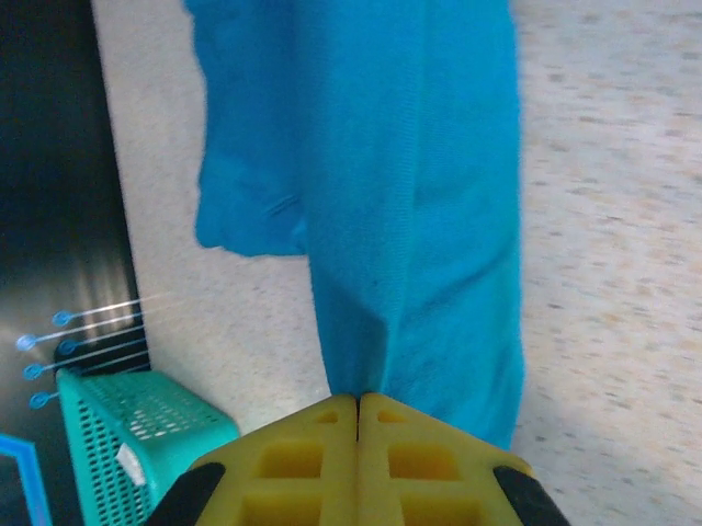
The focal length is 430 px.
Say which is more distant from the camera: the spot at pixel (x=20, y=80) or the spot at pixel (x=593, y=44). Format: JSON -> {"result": "spot at pixel (x=20, y=80)"}
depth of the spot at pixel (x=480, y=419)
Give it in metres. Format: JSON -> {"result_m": 0.200}
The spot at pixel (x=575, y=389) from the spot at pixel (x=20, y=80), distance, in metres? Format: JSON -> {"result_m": 0.611}
